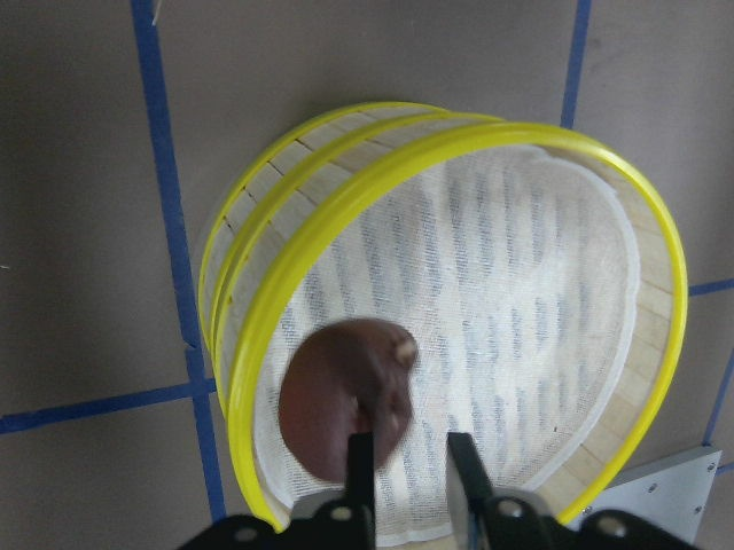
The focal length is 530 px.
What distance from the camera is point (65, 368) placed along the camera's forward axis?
290mm

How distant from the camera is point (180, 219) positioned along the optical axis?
0.28 meters

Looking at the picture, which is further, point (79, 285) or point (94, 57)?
point (79, 285)

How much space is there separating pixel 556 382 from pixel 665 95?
0.21 meters

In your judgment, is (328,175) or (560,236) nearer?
(328,175)

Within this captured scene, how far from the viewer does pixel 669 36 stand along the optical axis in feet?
1.12

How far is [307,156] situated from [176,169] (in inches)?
3.08

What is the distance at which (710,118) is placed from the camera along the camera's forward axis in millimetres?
381

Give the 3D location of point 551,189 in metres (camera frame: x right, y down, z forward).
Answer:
(0.082, -0.039, 0.243)

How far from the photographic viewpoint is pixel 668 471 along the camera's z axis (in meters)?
0.53

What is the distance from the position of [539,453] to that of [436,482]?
0.216ft

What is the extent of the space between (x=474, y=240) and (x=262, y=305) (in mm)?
107

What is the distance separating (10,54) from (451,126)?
7.61 inches

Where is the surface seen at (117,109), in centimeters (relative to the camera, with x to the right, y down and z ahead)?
(-12.1, -7.8, 25.1)

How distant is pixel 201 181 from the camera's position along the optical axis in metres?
0.28

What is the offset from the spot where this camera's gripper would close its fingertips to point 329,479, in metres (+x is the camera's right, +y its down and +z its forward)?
(-0.027, 0.016, 0.031)

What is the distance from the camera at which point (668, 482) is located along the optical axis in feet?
1.78

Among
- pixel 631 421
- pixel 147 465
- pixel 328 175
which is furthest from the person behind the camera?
pixel 147 465

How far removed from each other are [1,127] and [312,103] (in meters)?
0.14

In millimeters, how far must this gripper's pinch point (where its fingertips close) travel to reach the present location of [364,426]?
26

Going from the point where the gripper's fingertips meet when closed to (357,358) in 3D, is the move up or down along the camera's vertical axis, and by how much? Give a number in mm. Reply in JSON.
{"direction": "up", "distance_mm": 28}

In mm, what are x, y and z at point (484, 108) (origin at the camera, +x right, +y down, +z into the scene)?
(67, -99, 317)

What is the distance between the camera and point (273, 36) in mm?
262

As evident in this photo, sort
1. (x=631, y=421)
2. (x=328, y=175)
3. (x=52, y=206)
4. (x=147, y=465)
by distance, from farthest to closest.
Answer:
(x=147, y=465) → (x=631, y=421) → (x=52, y=206) → (x=328, y=175)

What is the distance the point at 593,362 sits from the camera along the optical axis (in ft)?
0.97

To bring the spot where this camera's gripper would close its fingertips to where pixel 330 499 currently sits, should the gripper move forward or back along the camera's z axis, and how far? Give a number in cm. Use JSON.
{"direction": "back", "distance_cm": 4.3}

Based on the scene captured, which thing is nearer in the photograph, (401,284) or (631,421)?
(401,284)
